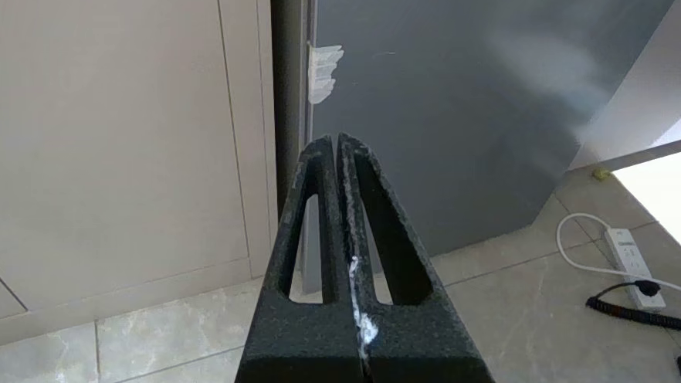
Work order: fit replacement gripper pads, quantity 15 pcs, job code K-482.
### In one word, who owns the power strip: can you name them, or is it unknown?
Unknown

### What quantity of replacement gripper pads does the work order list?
The work order lists 15 pcs of replacement gripper pads.

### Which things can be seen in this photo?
A black two-fingered gripper, a pale panel, a large grey panel, a tiled floor, and a white power strip with a white cable and a black coiled cord are in view.

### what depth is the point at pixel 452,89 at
Estimated at 810 millimetres.

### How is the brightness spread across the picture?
Most of the scene is evenly lit, but a patch at the right edge is very bright and looks washed out.

